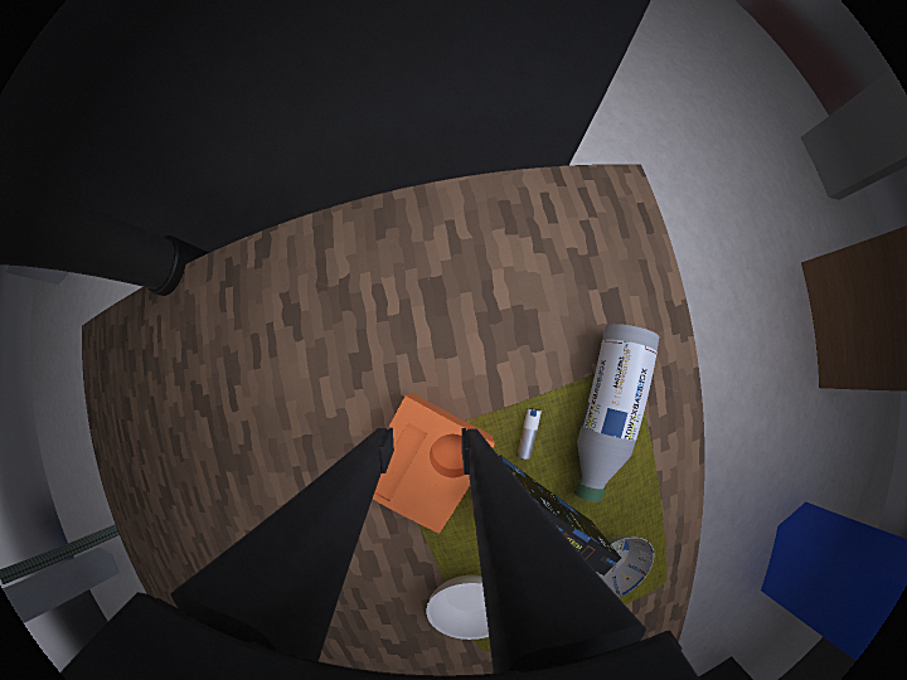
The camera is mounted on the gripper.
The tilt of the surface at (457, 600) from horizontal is 1°.
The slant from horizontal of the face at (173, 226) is 90°.
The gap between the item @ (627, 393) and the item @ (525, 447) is 4.2 cm.
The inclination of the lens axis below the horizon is 86°.
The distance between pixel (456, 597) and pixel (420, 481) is 17.8 cm.
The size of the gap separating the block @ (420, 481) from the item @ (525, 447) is 2.8 cm.
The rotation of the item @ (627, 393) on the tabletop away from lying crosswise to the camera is 75°.
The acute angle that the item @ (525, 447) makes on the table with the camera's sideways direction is 79°.
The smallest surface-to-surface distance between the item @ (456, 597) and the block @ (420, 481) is 6.7 cm.
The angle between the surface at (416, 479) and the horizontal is 0°.
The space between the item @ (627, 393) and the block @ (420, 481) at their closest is 8.2 cm.
